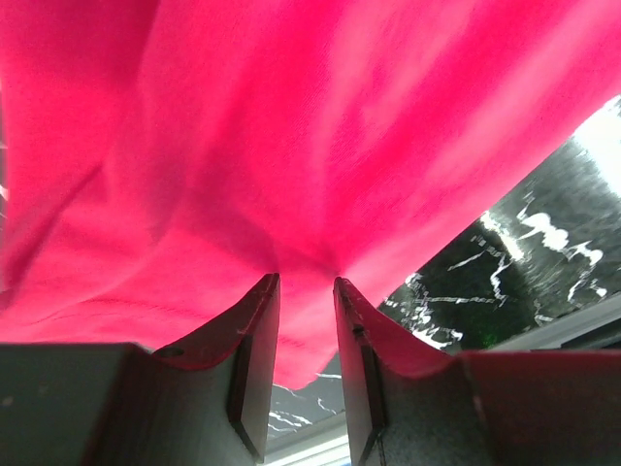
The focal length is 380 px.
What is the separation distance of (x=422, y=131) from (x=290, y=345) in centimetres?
11.9

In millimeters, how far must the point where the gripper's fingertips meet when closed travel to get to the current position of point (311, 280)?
9

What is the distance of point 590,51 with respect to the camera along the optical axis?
10.2 cm

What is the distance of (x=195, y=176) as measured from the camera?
12.4cm

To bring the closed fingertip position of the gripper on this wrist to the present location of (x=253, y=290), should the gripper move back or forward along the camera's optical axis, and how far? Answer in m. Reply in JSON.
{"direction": "back", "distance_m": 0.026}

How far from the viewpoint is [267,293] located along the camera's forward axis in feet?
0.395

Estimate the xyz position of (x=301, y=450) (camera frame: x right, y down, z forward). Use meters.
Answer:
(-0.010, 0.192, 0.337)

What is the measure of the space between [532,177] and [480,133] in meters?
0.036

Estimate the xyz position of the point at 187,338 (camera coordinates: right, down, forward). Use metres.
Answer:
(-0.028, 0.023, 0.085)

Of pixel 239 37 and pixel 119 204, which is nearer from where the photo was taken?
pixel 239 37

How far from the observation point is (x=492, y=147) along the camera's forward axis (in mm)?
119

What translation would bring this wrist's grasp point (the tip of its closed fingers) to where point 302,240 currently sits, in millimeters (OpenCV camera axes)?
(-2, -18, -6)

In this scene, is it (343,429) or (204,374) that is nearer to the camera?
(204,374)

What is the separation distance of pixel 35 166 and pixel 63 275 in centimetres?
4.6

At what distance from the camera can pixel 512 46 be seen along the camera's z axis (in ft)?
0.324

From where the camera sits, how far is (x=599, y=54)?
10.3 centimetres

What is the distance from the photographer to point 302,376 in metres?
0.204

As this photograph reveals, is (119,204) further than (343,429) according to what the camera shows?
No

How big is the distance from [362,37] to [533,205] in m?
0.096

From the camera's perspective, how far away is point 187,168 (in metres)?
0.122

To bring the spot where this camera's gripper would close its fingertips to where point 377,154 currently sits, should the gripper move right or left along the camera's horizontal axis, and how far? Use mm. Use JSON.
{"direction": "right", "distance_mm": 23}

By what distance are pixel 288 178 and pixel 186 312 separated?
8.5 centimetres

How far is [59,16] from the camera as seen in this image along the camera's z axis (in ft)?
0.309

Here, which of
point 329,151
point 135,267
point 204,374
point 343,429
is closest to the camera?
point 204,374

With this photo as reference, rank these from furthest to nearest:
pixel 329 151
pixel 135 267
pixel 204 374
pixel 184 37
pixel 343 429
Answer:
1. pixel 343 429
2. pixel 135 267
3. pixel 329 151
4. pixel 184 37
5. pixel 204 374

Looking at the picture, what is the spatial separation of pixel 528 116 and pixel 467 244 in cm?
6.0

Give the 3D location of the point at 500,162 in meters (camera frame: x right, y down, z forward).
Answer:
(0.062, -0.024, 0.124)
